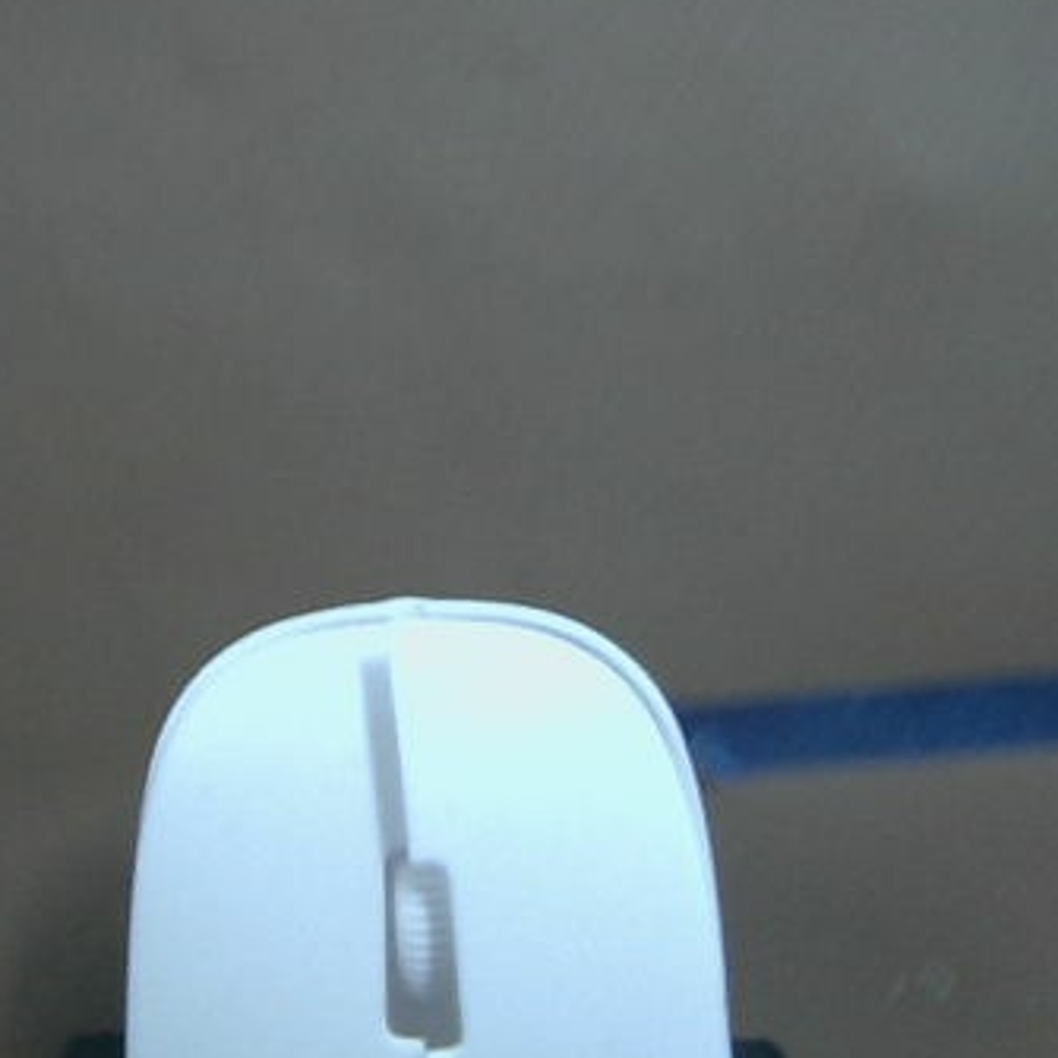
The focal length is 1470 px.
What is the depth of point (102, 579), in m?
0.196
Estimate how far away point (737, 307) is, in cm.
20.0
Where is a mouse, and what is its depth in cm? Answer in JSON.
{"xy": [427, 847], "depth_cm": 14.6}
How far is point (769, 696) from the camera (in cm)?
19.7
